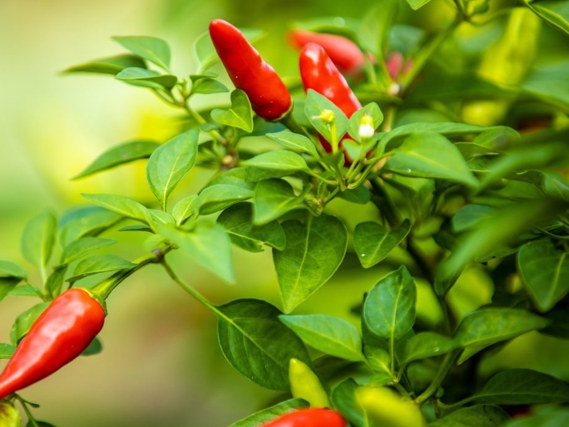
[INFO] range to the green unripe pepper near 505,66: 43.1cm
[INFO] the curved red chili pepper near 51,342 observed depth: 30.2cm
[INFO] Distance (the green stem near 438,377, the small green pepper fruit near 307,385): 4.0cm
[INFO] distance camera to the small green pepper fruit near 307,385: 30.3cm
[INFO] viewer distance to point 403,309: 30.7cm
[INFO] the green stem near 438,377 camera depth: 30.7cm
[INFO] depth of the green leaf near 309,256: 31.5cm
